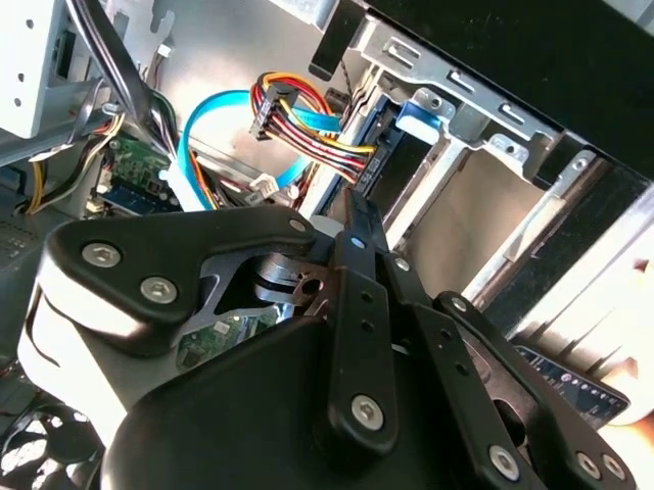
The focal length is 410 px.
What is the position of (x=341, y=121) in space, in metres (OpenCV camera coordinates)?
(0.009, -0.066, 0.222)

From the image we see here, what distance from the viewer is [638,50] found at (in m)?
0.127

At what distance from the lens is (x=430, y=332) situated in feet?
0.302

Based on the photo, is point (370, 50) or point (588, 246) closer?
point (370, 50)

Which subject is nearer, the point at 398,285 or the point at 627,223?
the point at 398,285

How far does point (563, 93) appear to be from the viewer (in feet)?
0.439

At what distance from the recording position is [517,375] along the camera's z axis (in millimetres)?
99

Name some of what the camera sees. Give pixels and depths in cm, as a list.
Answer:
- disk (402, 167): 17.0 cm

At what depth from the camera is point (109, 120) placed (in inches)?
11.28

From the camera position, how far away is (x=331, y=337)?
0.259 feet

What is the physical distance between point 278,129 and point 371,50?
0.048 metres

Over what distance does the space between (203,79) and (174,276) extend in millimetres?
271

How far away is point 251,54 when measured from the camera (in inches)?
11.65

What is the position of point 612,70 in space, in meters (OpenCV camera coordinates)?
(0.093, -0.056, 0.130)

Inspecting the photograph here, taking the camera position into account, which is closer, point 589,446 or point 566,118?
point 589,446

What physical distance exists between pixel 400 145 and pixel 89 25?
144mm

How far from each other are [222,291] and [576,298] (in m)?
0.380

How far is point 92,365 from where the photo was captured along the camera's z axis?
2.62 inches
